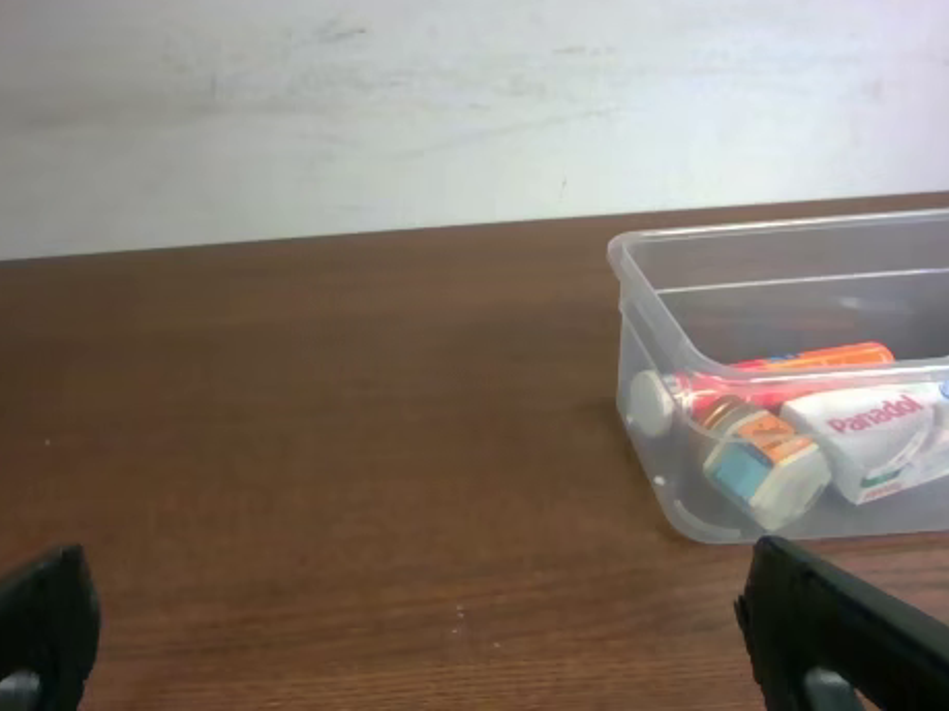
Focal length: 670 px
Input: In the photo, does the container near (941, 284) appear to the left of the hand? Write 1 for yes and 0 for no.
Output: 0
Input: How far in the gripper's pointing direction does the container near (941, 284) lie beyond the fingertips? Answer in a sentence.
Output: In the gripper's forward direction, the gap from the tips to the container near (941, 284) measures 26.5 centimetres.
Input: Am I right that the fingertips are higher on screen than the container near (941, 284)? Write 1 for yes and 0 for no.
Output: 0.
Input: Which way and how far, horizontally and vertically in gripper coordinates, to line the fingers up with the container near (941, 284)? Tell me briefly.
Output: Go 27.8 centimetres right and 5.8 centimetres down.
